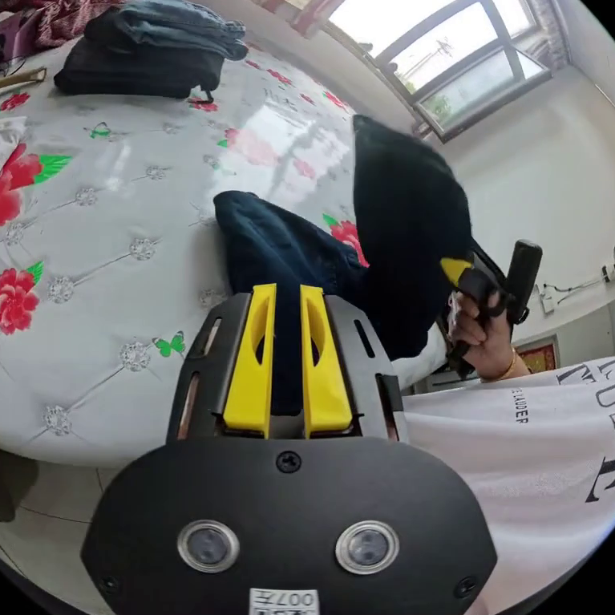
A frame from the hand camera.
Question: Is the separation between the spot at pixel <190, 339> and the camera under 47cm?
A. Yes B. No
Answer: A

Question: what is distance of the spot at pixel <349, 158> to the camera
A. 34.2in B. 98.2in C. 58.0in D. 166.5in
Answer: A

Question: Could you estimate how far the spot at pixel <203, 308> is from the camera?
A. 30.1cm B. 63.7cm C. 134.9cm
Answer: A

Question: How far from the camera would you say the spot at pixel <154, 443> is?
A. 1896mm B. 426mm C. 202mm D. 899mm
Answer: C

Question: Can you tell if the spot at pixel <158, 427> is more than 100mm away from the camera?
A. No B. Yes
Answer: B

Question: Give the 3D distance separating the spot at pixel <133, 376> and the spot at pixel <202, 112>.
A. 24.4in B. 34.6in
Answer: A

